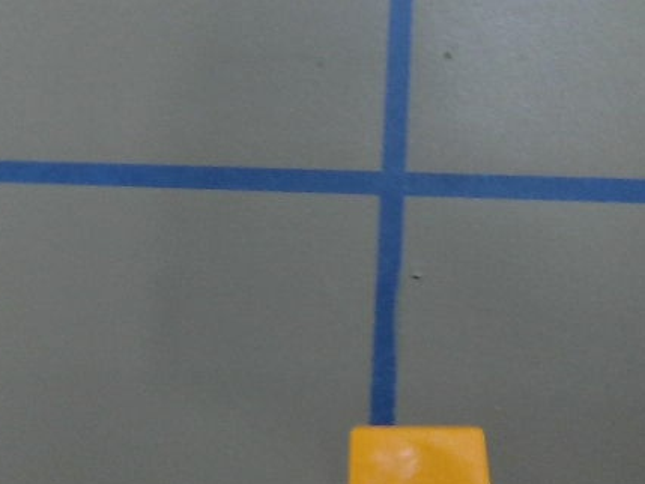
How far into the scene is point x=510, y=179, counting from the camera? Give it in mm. About 275 mm
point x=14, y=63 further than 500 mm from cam No
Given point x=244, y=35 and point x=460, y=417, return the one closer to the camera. Point x=460, y=417
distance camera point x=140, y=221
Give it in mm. About 293 mm
